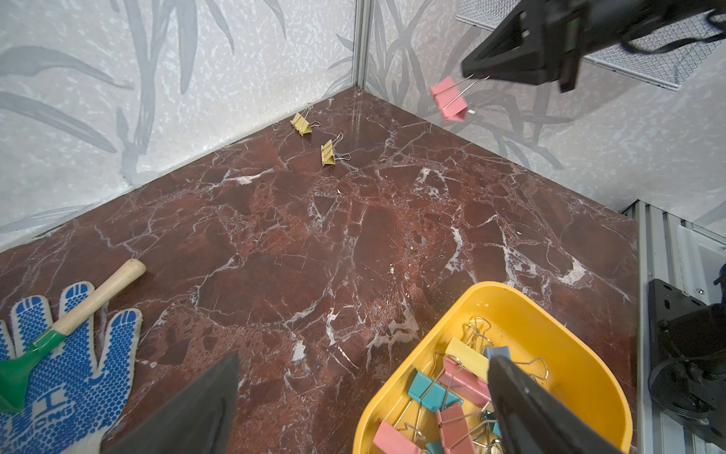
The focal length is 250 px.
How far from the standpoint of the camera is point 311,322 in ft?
1.02

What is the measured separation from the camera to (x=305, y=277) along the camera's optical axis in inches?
13.60

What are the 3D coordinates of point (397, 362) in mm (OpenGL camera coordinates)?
(42, -148, -294)

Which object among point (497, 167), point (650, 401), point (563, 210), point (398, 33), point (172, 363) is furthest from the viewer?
point (398, 33)

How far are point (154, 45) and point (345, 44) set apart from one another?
1.469 feet

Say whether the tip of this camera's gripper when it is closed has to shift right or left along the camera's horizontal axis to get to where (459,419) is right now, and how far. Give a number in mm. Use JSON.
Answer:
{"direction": "right", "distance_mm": 93}

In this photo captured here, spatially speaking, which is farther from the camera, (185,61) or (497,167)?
(497,167)

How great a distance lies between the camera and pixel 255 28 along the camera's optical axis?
482 millimetres

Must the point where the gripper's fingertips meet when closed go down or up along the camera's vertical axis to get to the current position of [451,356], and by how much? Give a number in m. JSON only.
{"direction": "down", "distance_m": 0.082}

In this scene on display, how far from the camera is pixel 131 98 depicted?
1.263ft

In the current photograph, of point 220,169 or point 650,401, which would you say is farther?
point 220,169

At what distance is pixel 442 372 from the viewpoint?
27.7 cm

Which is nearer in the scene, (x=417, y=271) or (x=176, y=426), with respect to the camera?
(x=176, y=426)

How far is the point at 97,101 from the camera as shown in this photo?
14.09 inches

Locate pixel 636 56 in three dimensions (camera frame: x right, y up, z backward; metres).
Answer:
(0.433, 0.247, -0.399)

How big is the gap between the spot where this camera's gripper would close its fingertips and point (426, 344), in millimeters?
174

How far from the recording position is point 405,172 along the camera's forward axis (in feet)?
1.67

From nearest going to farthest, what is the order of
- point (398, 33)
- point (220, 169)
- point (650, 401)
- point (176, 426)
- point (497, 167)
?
point (176, 426)
point (650, 401)
point (220, 169)
point (497, 167)
point (398, 33)

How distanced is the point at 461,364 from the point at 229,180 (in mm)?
431

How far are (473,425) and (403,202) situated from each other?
0.30 meters

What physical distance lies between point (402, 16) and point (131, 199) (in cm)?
67.2

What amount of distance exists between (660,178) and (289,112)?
0.80 meters

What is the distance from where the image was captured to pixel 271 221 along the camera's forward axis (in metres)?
0.40

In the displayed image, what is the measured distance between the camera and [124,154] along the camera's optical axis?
409mm

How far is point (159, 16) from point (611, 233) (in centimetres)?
80.9

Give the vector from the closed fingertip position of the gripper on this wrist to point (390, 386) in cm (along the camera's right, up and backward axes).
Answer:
(2.6, -8.0, -12.6)

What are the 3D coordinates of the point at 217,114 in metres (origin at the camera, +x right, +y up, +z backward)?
(-0.280, 0.202, -0.498)
